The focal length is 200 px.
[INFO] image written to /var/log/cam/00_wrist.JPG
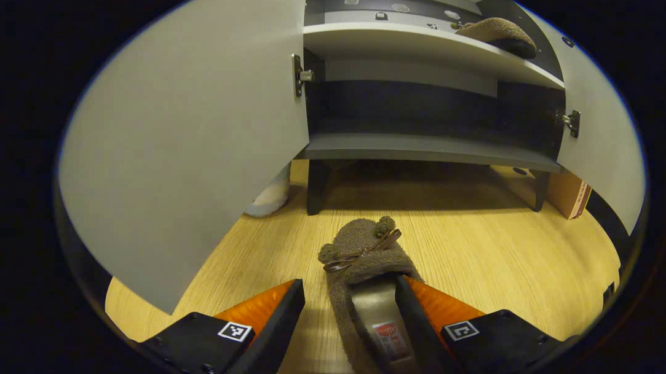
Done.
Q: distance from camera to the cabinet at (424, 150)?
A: about 30.7 cm
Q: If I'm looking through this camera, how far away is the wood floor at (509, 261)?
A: about 20.1 cm
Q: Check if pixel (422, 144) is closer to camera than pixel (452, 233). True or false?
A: false
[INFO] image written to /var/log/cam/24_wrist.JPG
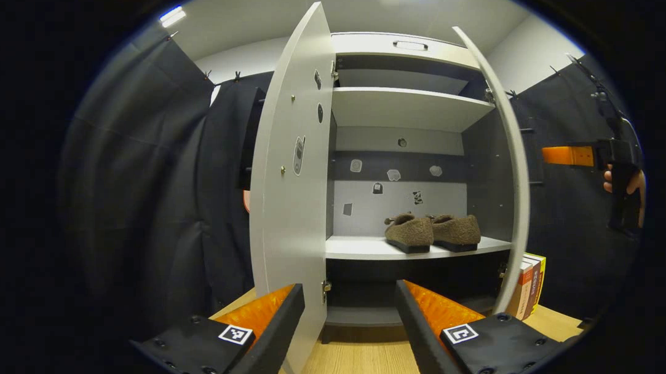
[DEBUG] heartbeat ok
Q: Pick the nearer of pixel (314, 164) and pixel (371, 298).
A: pixel (314, 164)
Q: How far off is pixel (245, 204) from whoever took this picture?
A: about 100.3 cm
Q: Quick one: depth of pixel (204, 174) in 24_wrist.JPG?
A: about 92.1 cm
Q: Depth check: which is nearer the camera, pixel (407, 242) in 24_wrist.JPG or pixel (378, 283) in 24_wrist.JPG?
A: pixel (407, 242) in 24_wrist.JPG
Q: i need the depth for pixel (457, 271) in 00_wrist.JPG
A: about 21.6 cm
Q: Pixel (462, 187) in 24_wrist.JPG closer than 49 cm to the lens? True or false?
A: false
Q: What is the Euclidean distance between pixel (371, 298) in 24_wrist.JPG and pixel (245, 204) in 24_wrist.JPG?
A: about 81.6 cm
